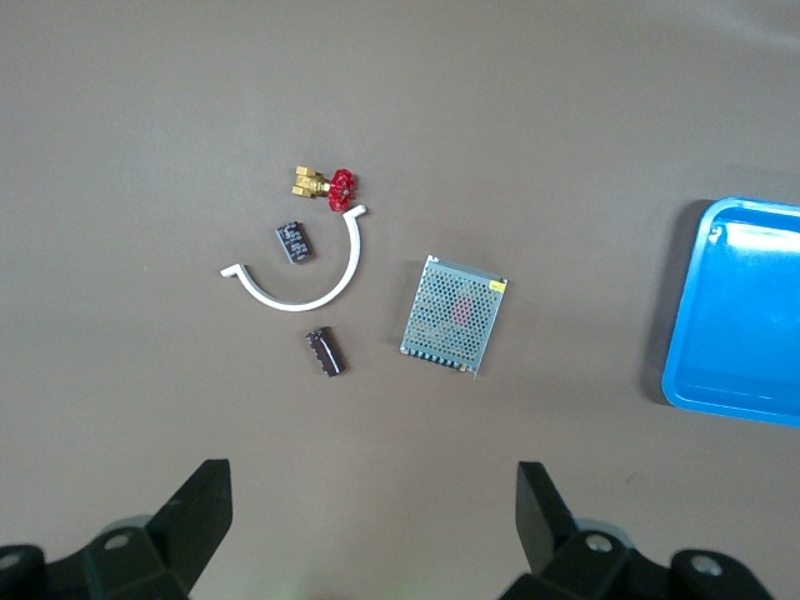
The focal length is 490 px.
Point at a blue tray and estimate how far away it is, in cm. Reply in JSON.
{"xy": [751, 301], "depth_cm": 60.7}
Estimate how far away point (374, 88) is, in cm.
59.3
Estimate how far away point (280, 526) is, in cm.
67.9
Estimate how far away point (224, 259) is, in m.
0.630
